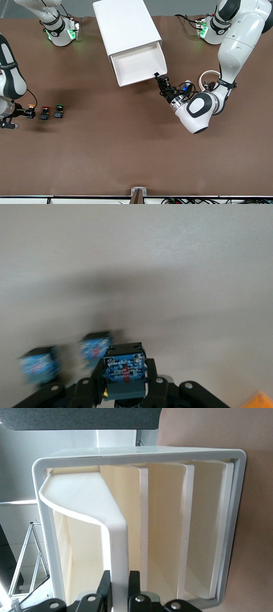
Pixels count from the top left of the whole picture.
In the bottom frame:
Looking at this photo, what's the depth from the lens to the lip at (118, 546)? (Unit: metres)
Approximately 0.136 metres.

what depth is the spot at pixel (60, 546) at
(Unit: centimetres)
Roughly 27.9 centimetres.

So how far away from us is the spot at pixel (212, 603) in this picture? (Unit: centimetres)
Its depth is about 39.3 centimetres.

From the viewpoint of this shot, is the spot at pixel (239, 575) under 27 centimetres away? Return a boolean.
False

